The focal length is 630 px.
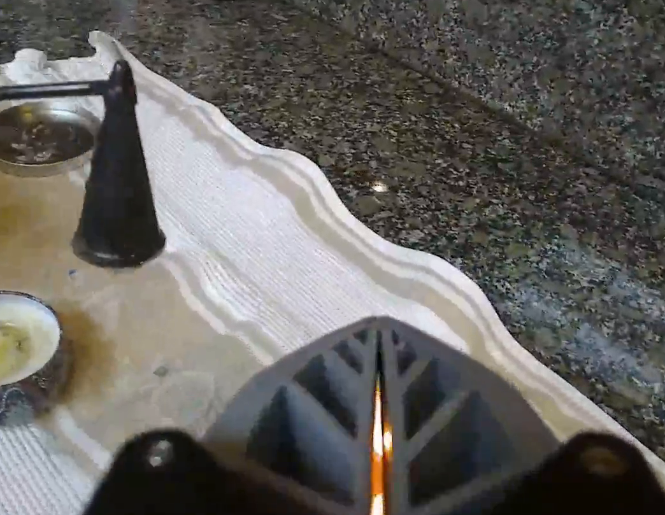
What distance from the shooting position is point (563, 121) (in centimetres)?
57.0

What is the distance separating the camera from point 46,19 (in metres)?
0.59

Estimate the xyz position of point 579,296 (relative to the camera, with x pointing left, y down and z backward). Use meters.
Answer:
(-0.173, 0.031, -0.429)

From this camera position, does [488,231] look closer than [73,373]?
No

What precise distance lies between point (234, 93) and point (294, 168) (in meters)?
0.15

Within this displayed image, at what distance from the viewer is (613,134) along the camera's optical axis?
0.54 m

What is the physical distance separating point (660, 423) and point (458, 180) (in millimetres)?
244

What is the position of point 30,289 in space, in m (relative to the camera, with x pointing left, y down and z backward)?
(0.167, 0.020, -0.346)

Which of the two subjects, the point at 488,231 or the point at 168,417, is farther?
the point at 488,231

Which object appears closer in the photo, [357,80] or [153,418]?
[153,418]

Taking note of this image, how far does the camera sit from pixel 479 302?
0.37 m

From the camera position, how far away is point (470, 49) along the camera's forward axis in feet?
1.97

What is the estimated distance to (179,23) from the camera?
2.100 feet

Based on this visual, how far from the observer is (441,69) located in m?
0.63

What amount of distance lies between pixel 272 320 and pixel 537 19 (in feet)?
1.26

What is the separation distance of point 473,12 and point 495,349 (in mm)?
366

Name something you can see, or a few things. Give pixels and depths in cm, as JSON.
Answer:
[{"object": "loose round lid", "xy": [39, 137], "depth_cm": 44.1}]

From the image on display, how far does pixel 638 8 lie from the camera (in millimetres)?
477
